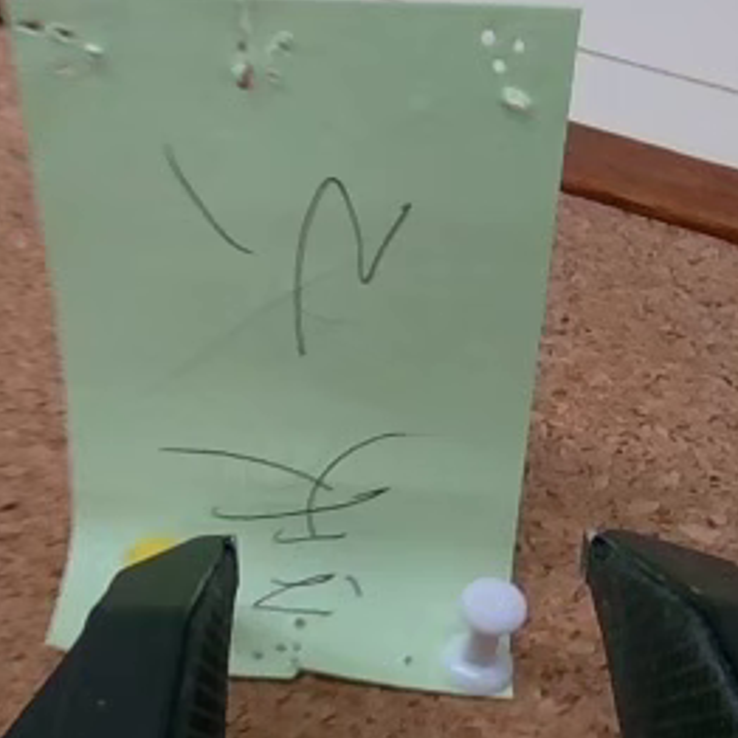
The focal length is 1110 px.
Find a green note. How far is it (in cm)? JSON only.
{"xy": [302, 443], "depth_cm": 12.5}
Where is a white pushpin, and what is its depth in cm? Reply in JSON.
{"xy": [483, 623], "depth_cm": 11.7}
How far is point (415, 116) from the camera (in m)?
0.105
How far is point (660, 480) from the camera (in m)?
0.143
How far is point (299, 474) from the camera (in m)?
0.126
